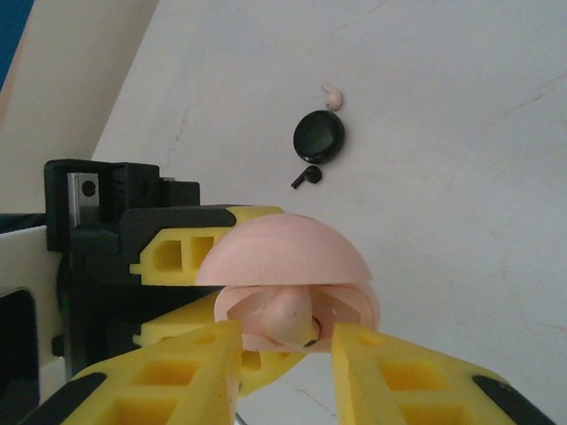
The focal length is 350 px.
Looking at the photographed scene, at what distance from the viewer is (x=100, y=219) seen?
5.71 inches

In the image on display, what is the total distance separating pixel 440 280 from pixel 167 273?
0.203 m

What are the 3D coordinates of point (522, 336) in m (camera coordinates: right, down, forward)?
(0.151, 0.078, 0.217)

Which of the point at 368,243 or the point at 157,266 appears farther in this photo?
the point at 368,243

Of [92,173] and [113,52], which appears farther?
[113,52]

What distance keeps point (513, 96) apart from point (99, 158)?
570mm

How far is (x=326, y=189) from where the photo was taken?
316 millimetres

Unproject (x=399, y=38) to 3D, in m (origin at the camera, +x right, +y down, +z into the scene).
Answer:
(0.102, -0.152, 0.300)

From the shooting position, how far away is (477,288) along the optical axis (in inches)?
9.26

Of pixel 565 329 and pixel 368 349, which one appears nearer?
pixel 368 349

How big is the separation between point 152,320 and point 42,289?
4.5 cm

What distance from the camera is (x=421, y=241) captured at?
0.858 ft

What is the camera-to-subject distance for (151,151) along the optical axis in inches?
19.19

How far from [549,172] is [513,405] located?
0.225 metres

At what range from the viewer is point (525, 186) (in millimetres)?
230

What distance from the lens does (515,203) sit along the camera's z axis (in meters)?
0.232

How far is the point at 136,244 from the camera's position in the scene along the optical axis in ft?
0.399

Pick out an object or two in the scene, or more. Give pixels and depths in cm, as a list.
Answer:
- lid [283, 252]: 8.8 cm
- black stemmed bud [307, 176]: 32.0 cm
- round black disc [319, 137]: 30.8 cm
